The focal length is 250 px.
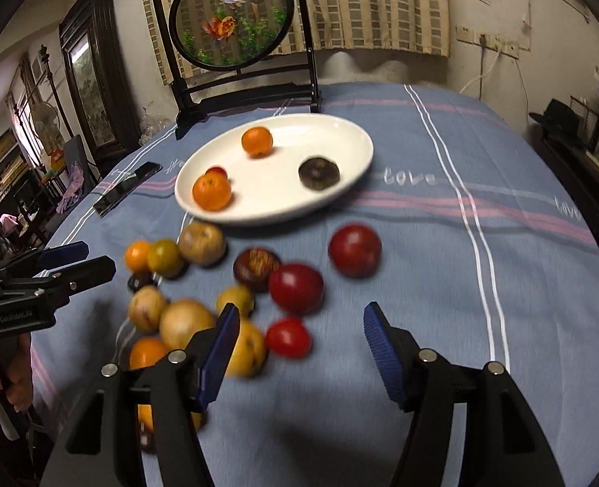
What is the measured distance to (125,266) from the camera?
239 millimetres

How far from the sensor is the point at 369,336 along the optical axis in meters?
0.11

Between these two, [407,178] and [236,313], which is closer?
[236,313]

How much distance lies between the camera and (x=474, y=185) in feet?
0.76

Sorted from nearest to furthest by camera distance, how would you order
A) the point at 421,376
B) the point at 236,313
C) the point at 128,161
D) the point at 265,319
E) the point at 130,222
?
1. the point at 421,376
2. the point at 236,313
3. the point at 265,319
4. the point at 130,222
5. the point at 128,161

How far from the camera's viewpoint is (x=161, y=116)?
1283 mm

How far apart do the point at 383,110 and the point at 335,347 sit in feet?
1.40

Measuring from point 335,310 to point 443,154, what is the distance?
0.865 feet

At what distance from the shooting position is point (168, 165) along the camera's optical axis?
0.41 metres

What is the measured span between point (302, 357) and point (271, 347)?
0.02m

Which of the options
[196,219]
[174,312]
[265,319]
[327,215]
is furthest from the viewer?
[196,219]

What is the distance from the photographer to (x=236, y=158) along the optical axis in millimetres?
349

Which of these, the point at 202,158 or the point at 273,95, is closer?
the point at 202,158

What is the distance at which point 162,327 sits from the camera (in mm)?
154

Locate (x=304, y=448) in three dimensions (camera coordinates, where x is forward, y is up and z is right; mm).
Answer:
(111, -124, 3)

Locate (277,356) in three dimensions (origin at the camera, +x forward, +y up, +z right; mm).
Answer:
(157, -77, -15)

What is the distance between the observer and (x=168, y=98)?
1.18 meters

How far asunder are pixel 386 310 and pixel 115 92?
1.75 m

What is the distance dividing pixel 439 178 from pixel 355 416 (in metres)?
0.26

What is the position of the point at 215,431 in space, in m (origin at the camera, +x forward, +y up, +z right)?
(0.122, -0.124, -0.056)

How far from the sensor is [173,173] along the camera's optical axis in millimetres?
358

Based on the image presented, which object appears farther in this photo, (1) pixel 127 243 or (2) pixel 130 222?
(2) pixel 130 222

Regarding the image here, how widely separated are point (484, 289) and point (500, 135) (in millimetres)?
349
